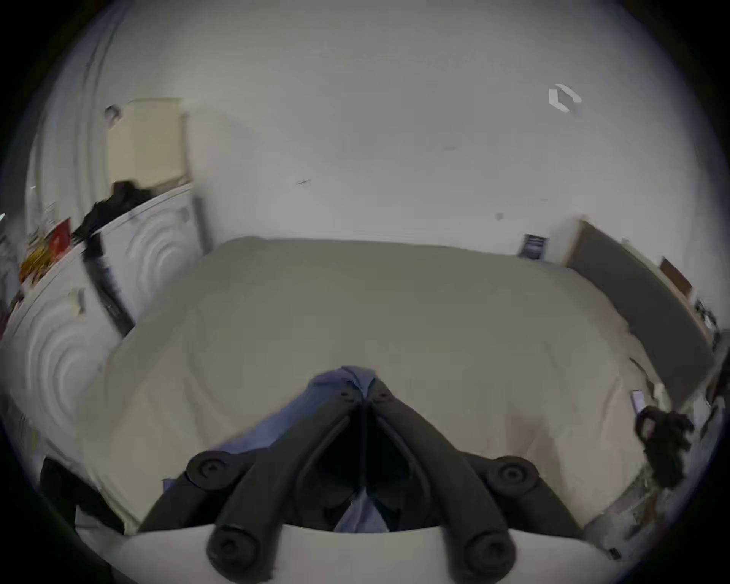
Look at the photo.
> distance from camera to the spot at (223, 326)? Use cm. Leave out the unit.
49.2
> How much distance separates the camera from the spot at (353, 169)? Use cm. Leave out the unit.
85.8
> If I'm looking through this camera, how far away is the spot at (545, 272)? Use cm. Leave out the unit.
84.7
> For this photo, is the spot at (488, 406) or the spot at (188, 235) closer to the camera?
spot at (488, 406)
> Tell me the distance from the camera to the spot at (323, 454). Use cm. Leave out the unit.
6.3
> Could you estimate how far the spot at (419, 329) is from the camera? Use cm. Leave out the unit.
52.5
> How distant is the spot at (488, 406) from the spot at (545, 272)? Use cm. Leave out the unit.
89.4
